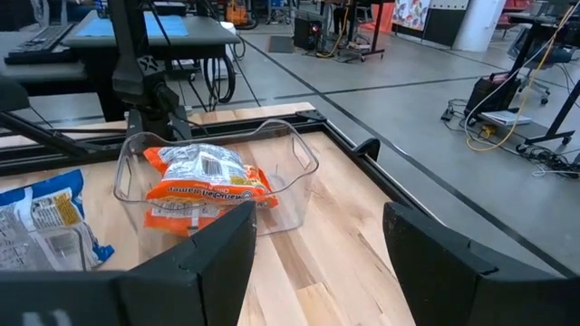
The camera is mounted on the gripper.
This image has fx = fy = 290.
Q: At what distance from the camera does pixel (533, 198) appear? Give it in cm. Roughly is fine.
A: 219 centimeters
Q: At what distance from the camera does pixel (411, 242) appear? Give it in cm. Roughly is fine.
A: 8 centimeters
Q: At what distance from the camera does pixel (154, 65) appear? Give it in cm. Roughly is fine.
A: 52 centimeters
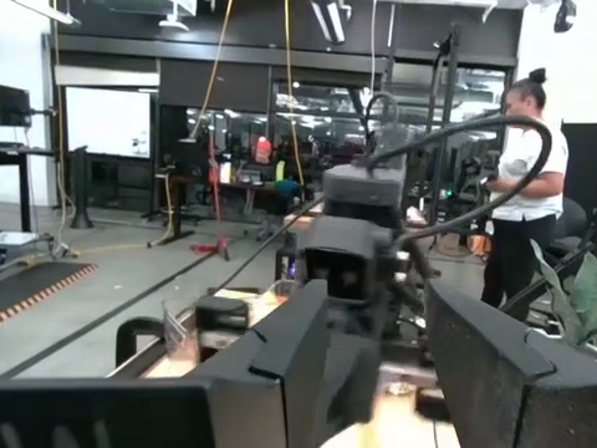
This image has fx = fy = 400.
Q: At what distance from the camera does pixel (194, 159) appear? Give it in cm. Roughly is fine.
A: 439 centimeters
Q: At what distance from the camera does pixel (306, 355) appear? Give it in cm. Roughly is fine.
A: 7 centimeters
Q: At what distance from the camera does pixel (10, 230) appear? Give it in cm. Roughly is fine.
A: 403 centimeters
